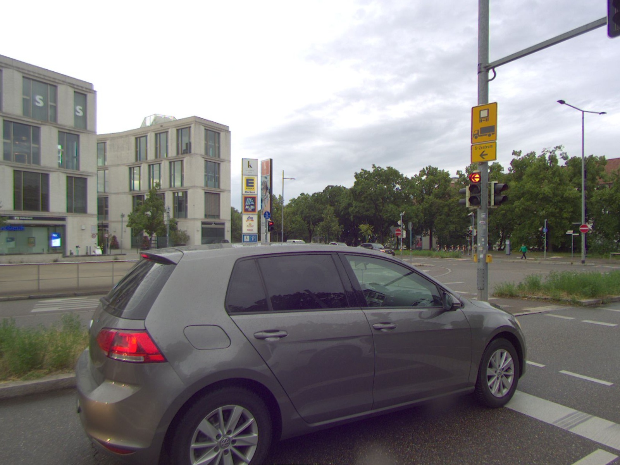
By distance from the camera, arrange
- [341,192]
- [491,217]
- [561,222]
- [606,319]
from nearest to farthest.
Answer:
1. [606,319]
2. [561,222]
3. [491,217]
4. [341,192]

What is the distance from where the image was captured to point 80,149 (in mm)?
36348

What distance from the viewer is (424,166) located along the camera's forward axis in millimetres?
73884

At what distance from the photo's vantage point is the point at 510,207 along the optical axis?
179ft

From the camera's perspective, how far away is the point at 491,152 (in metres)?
9.46

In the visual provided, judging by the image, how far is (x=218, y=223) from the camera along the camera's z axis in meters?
51.1

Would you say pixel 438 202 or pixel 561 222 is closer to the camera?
pixel 561 222

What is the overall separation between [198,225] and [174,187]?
597 cm

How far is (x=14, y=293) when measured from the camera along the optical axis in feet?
35.8

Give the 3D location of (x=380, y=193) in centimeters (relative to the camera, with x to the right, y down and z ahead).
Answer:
(1095, -579, 5977)

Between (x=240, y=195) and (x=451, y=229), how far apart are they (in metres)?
37.3

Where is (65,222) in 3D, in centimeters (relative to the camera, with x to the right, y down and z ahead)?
(-2304, -94, 3517)

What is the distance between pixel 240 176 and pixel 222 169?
556 inches

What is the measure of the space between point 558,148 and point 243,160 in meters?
40.1

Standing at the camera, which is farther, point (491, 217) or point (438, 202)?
point (438, 202)

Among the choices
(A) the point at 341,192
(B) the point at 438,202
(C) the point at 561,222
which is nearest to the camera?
(C) the point at 561,222

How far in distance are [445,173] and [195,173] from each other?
38.7 m

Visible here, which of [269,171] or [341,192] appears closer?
[269,171]

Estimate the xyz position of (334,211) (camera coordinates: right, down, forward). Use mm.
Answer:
(4279, -3655, 68670)

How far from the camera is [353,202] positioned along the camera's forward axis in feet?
201

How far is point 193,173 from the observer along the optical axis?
47562 millimetres

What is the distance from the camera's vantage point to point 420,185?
72658 millimetres

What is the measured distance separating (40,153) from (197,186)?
1769 cm
